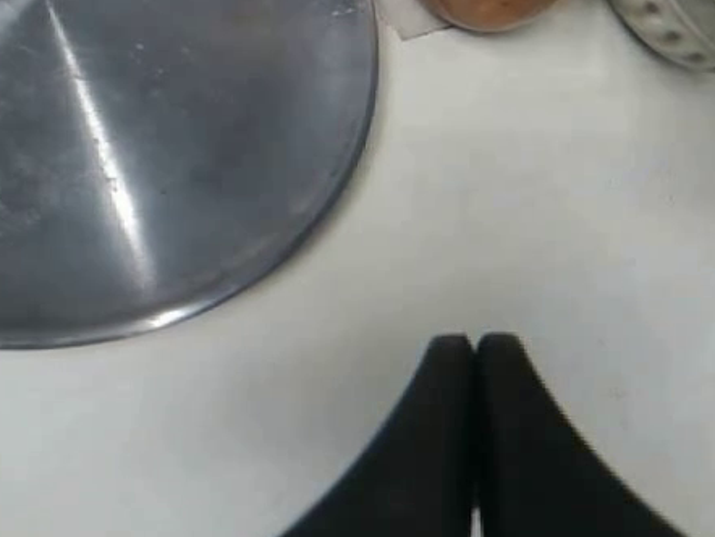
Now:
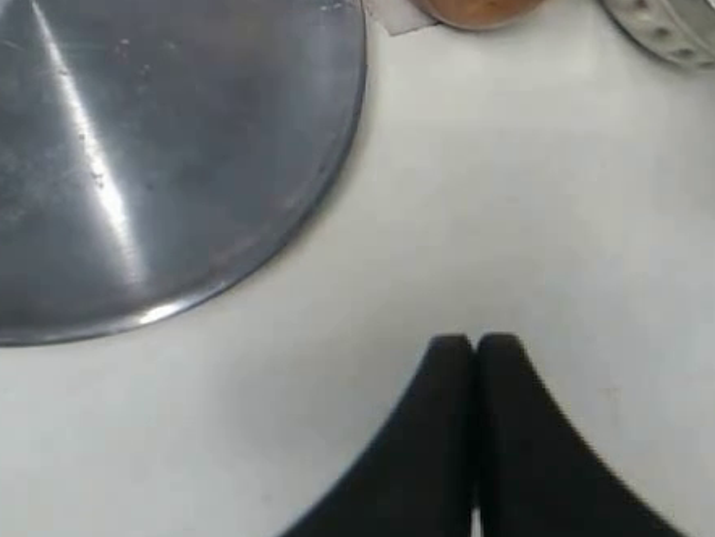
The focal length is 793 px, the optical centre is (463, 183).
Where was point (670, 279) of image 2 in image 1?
[679, 282]
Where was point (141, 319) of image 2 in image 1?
[153, 322]
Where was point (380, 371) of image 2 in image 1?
[390, 374]
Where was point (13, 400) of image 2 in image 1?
[28, 401]
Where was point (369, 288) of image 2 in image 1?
[379, 292]
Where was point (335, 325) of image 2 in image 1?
[345, 329]
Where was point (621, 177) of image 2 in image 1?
[631, 180]
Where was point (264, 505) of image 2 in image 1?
[274, 507]
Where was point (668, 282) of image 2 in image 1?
[677, 286]
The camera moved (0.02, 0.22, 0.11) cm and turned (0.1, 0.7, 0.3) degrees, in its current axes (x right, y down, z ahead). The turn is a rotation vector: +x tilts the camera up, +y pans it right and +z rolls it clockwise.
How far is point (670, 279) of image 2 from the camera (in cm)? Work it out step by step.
In image 1: (679, 282)
Lens distortion: small
Without the rotation = (679, 282) rotated by (-0.1, -0.7, -0.3) degrees = (669, 282)
Disparity in y = 282 − 279 = 3 px, too small to triangulate
Depth ≈ 37.5 cm
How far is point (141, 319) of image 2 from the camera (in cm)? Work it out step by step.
In image 1: (153, 322)
Lens distortion: small
Without the rotation = (153, 322) rotated by (-0.1, -0.7, -0.3) degrees = (142, 326)
Disparity in y = 326 − 319 = 7 px, too small to triangulate
Depth ≈ 21.2 cm
